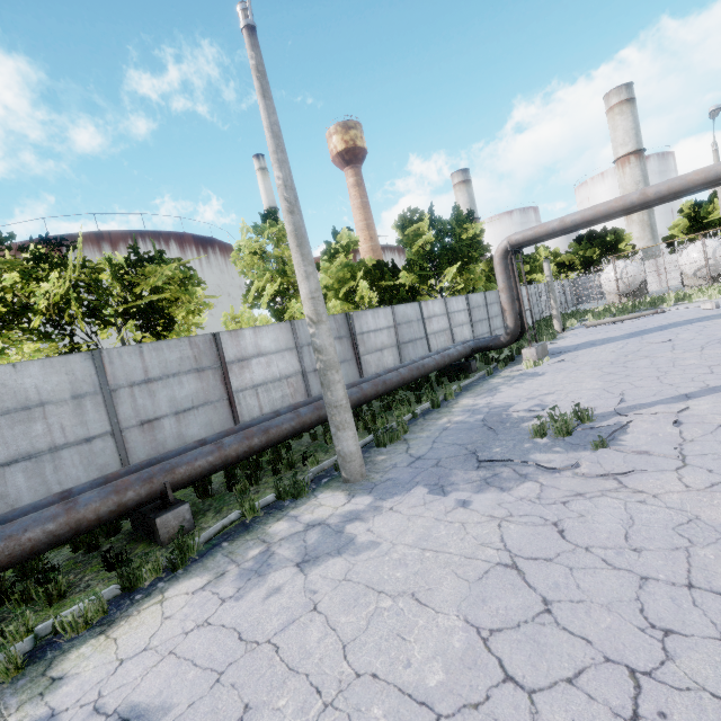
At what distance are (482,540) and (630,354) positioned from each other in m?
11.6

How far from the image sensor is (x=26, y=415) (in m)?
7.17

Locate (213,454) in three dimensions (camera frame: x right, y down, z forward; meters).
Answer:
(-2.82, 1.81, 6.93)

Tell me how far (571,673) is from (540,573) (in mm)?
1044

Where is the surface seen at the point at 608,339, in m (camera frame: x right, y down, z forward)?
(11.30, -0.95, 16.41)

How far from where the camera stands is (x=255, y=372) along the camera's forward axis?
36.9 ft

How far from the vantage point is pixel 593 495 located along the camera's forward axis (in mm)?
4762

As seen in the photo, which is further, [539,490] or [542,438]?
[542,438]

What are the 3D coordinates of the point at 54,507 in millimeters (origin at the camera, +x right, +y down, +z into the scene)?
(-4477, 2152, 5277)

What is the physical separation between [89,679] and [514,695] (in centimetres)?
402

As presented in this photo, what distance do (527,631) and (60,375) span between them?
30.2 ft

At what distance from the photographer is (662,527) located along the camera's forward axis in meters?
3.88

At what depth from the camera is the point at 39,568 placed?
6.36m

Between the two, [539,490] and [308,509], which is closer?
[539,490]

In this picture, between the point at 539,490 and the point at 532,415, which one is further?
the point at 532,415

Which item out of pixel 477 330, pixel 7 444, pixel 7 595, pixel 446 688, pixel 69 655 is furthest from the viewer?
pixel 477 330

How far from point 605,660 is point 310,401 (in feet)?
27.0

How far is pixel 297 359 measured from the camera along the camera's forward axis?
12547mm

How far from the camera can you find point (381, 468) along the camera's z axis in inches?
290

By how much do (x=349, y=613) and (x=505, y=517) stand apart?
231 centimetres

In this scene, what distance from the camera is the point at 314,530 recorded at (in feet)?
18.1

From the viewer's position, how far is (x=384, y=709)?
8.79 feet

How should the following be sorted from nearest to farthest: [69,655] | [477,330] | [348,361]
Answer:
[69,655] → [348,361] → [477,330]
